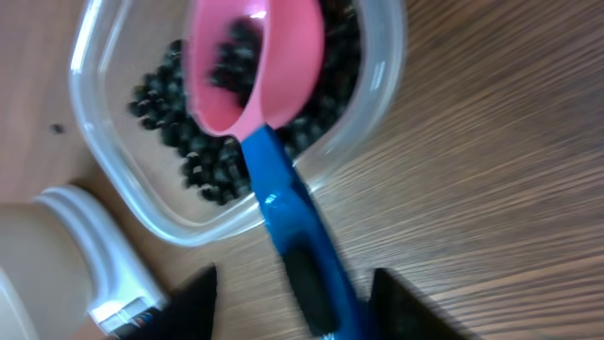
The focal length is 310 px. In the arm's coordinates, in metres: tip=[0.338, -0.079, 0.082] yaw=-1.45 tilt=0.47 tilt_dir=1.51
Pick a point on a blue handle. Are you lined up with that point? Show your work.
Blue handle: at (294, 225)
Where the gripper would land: (298, 281)
Offset right in the picture: about -0.003 m
Offset up in the picture: about 0.016 m
Picture right, in the arm's axes = (cos(yaw), sin(yaw)) = (cos(-1.45), sin(-1.45)) = (0.121, -0.993)
Picture up, in the arm's axes = (-sin(yaw), cos(yaw)) = (0.993, 0.121)
Move = offset right * picture right + offset up * picture up = -0.003 * (0.121, -0.993) + 0.016 * (0.993, 0.121) = (0.016, 0.005) m
Target = tip + move = (0.338, -0.079) + (0.016, 0.005) = (0.354, -0.074) m
Length of the move = sqrt(0.016^2 + 0.005^2) = 0.017 m
Lined up (within 0.02 m)? 0.017 < 0.02, so yes
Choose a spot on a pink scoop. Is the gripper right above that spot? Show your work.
Pink scoop: at (293, 36)
Where the gripper would land: (298, 281)
Offset right in the picture: about -0.022 m
Offset up in the picture: about 0.072 m
Picture right, in the arm's axes = (cos(yaw), sin(yaw)) = (cos(-1.45), sin(-1.45)) = (0.121, -0.993)
Picture up, in the arm's axes = (-sin(yaw), cos(yaw)) = (0.993, 0.121)
Move = offset right * picture right + offset up * picture up = -0.022 * (0.121, -0.993) + 0.072 * (0.993, 0.121) = (0.069, 0.031) m
Target = tip + move = (0.338, -0.079) + (0.069, 0.031) = (0.407, -0.048) m
Length of the move = sqrt(0.069^2 + 0.031^2) = 0.076 m
Lined up (within 0.02 m)? 0.076 >= 0.02, so no
